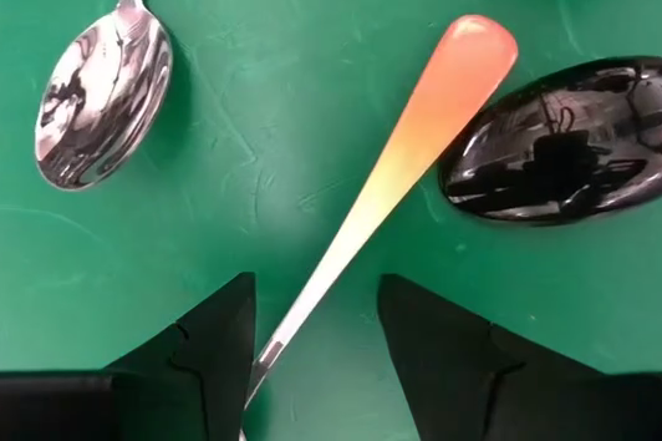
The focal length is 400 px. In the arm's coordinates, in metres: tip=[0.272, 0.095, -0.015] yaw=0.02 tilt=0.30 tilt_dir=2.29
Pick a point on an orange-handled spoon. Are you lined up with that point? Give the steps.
Orange-handled spoon: pixel (416, 130)
Spot straight below the gripper: (320, 291)
Error right in the image ≈ 0.023 m
Error up in the image ≈ 0.042 m
Image right, in the arm's axes = (cos(yaw), sin(yaw)) = (cos(0.02), sin(0.02)) = (1.000, 0.020)
Image up, in the arm's axes = (-sin(yaw), cos(yaw)) = (-0.020, 1.000)
Move = error right × image right + error up × image up = 0.023 × (1.000, 0.020) + 0.042 × (-0.020, 1.000) = (0.022, 0.042) m
New position = tip + move = (0.272, 0.095) + (0.022, 0.042) = (0.294, 0.137) m
Length of the move = √(0.022² + 0.042²) = 0.047 m
Lined up (within 0.02 m)? 0.047 ≥ 0.02, so no
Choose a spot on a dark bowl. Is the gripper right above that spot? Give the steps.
Dark bowl: pixel (559, 142)
Spot straight below the gripper: (320, 291)
Error right in the image ≈ 0.049 m
Error up in the image ≈ 0.038 m
Image right, in the arm's axes = (cos(yaw), sin(yaw)) = (cos(0.02), sin(0.02)) = (1.000, 0.020)
Image up, in the arm's axes = (-sin(yaw), cos(yaw)) = (-0.020, 1.000)
Move = error right × image right + error up × image up = 0.049 × (1.000, 0.020) + 0.038 × (-0.020, 1.000) = (0.048, 0.039) m
New position = tip + move = (0.272, 0.095) + (0.048, 0.039) = (0.320, 0.134) m
Length of the move = √(0.048² + 0.039²) = 0.062 m
Lined up (within 0.02 m)? 0.062 ≥ 0.02, so no
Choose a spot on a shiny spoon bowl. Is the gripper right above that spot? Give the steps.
Shiny spoon bowl: pixel (105, 105)
Spot straight below the gripper: (320, 291)
Error right in the image ≈ -0.046 m
Error up in the image ≈ 0.048 m
Image right, in the arm's axes = (cos(yaw), sin(yaw)) = (cos(0.02), sin(0.02)) = (1.000, 0.020)
Image up, in the arm's axes = (-sin(yaw), cos(yaw)) = (-0.020, 1.000)
Move = error right × image right + error up × image up = -0.046 × (1.000, 0.020) + 0.048 × (-0.020, 1.000) = (-0.047, 0.047) m
New position = tip + move = (0.272, 0.095) + (-0.047, 0.047) = (0.225, 0.142) m
Length of the move = √((-0.047)² + 0.047²) = 0.066 m
Lined up (within 0.02 m)? 0.066 ≥ 0.02, so no
